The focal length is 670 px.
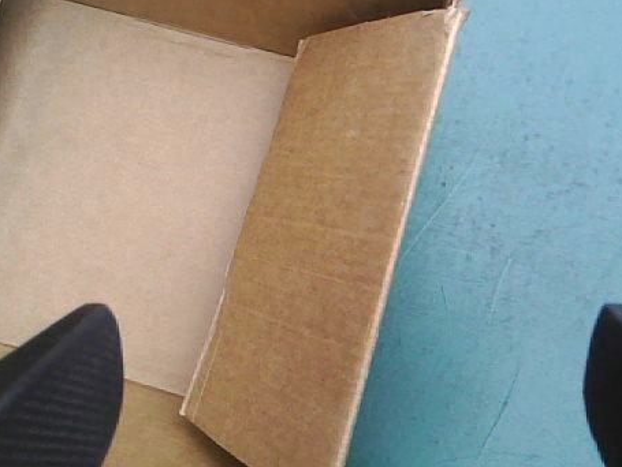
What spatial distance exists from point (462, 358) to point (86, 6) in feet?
0.88

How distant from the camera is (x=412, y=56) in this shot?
23.7 cm

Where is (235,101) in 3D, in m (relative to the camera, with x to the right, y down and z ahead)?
(-0.039, -0.069, 0.349)

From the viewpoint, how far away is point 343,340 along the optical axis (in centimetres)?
21.9

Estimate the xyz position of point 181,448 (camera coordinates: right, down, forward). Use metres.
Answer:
(-0.049, 0.081, 0.269)

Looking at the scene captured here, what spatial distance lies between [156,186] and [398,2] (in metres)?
0.16

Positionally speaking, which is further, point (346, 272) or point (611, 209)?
point (611, 209)

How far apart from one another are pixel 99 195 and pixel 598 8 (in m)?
0.27

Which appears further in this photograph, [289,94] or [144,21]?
[144,21]

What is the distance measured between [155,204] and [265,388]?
136 millimetres

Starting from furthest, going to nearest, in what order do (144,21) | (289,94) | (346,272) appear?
1. (144,21)
2. (289,94)
3. (346,272)

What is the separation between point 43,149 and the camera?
14.01 inches

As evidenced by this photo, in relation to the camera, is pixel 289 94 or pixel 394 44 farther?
pixel 289 94

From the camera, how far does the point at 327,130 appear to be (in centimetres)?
27.2

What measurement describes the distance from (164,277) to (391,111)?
0.519ft

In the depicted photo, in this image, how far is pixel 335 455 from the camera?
0.20 meters

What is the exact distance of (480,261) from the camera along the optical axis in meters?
0.33

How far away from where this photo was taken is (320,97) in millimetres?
285

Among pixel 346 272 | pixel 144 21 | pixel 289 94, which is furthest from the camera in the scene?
pixel 144 21

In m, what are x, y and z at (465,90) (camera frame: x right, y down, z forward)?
(0.079, -0.073, 0.338)

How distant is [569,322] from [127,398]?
205 millimetres

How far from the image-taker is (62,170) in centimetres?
35.3

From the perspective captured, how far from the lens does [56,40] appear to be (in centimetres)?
36.2
